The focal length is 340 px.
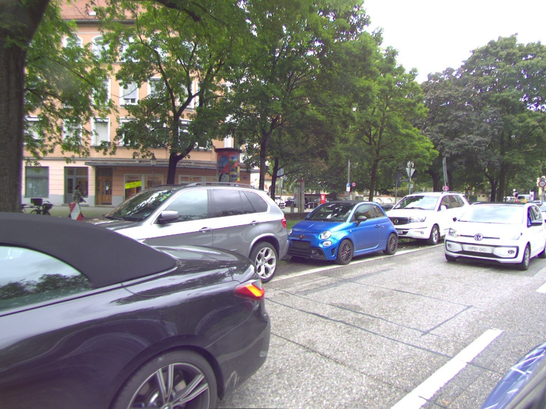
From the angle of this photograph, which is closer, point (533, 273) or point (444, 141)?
point (533, 273)

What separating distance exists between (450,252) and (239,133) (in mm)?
11747

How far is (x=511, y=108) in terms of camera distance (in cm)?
3614

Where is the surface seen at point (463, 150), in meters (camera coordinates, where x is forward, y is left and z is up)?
(29.90, -16.14, 4.43)

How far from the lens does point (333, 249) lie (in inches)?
310

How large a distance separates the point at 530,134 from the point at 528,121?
2118mm

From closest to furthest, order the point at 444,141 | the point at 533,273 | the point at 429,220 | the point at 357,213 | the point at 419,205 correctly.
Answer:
the point at 533,273 < the point at 357,213 < the point at 429,220 < the point at 419,205 < the point at 444,141

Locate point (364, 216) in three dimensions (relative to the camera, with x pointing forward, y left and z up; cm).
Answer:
(836, -220, -28)

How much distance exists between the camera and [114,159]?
2862cm

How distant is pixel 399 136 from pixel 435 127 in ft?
50.9

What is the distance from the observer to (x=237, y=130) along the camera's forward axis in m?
17.7

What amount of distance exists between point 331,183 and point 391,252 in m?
39.7

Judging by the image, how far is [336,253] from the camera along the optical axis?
785 centimetres

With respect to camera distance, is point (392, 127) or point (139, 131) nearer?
point (139, 131)

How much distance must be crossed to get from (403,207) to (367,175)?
34.3 meters

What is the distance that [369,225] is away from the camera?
874cm

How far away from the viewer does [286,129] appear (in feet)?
45.4

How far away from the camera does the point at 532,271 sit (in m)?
7.51

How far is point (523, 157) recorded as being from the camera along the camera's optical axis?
3115 cm

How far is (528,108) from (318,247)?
130ft

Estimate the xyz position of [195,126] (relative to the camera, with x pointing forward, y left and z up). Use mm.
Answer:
(13974, 3243, 3128)

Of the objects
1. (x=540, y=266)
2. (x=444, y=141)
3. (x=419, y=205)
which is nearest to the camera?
(x=540, y=266)

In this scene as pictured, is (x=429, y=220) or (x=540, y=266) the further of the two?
(x=429, y=220)
